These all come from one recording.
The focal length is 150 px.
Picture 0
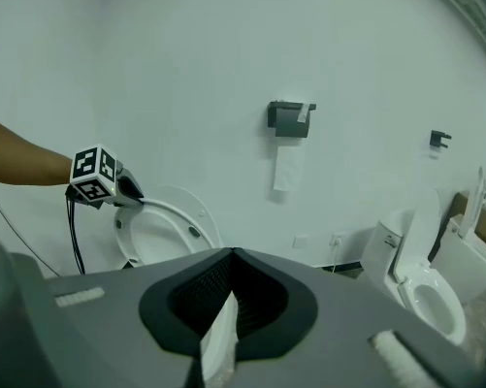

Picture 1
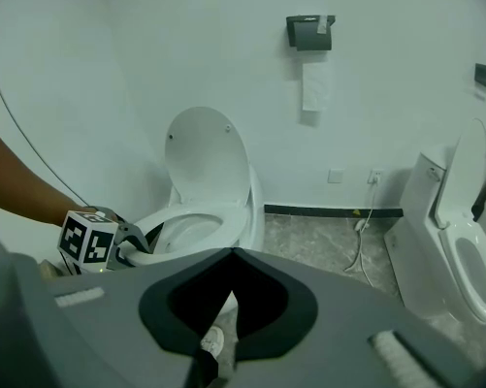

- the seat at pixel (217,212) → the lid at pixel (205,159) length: 22.1cm.
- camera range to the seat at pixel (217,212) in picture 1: 59.5cm.
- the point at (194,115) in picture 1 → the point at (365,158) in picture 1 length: 85.6cm.
